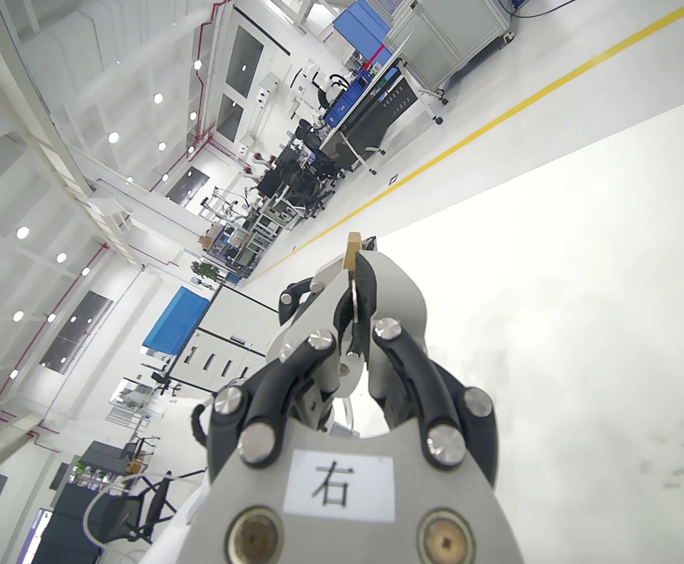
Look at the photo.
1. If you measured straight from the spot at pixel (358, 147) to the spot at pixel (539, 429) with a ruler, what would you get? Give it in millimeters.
3116
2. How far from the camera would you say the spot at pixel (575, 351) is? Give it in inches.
8.6
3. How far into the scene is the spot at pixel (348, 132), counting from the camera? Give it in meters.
2.795
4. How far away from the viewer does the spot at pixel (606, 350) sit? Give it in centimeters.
20.0
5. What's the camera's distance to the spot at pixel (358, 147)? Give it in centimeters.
295.1
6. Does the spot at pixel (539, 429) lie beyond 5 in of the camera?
yes
